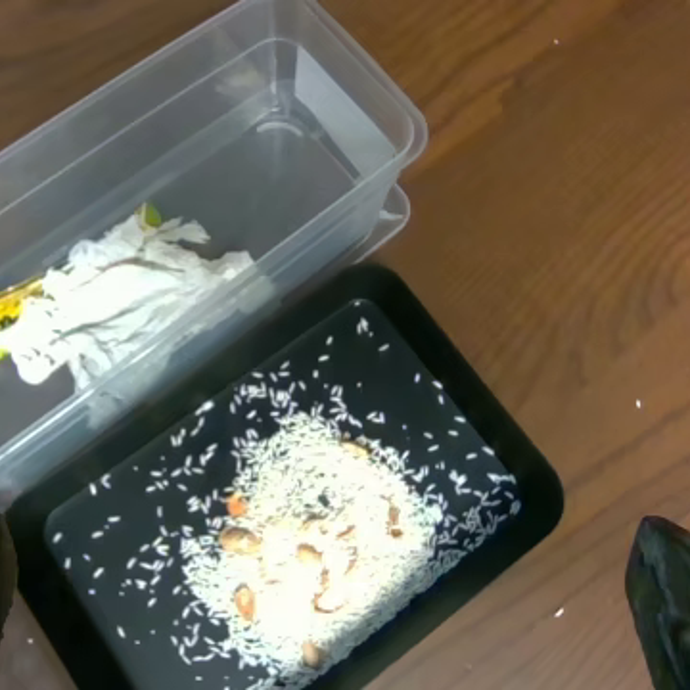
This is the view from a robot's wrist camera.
Checking alignment with the black tray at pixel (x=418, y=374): does the arm go left or right?
right
How far is the black tray in front of your fingers, counting only the gripper's forward direction? I need it in inches. Digits only.
11.2
